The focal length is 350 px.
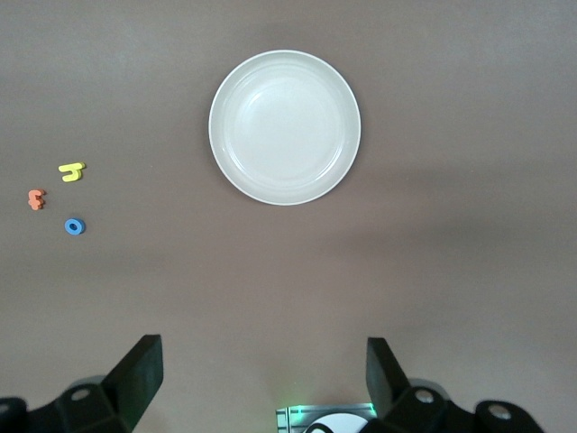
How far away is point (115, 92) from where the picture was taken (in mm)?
462

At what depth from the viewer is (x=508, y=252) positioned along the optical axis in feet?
1.758

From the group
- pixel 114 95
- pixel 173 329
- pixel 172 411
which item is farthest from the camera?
pixel 172 411

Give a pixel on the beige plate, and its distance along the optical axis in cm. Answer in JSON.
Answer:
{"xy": [284, 125], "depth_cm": 47.3}

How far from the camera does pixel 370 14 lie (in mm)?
435

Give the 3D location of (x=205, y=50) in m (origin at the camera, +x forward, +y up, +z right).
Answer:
(0.447, 0.215, -0.110)

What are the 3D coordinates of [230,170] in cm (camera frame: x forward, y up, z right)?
(48.0, 6.6, -8.3)

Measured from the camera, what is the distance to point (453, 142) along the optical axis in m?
0.484

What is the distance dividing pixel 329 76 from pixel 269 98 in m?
0.083

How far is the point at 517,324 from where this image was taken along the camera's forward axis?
0.577 metres

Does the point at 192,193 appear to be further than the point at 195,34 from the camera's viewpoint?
Yes

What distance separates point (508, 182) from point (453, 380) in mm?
359

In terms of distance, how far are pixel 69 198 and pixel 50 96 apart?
143 millimetres

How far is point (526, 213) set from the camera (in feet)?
1.694

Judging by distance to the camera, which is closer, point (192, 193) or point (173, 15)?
point (173, 15)

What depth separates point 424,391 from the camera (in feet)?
0.343

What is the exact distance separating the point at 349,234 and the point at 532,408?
493 mm

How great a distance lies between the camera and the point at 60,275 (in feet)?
1.800
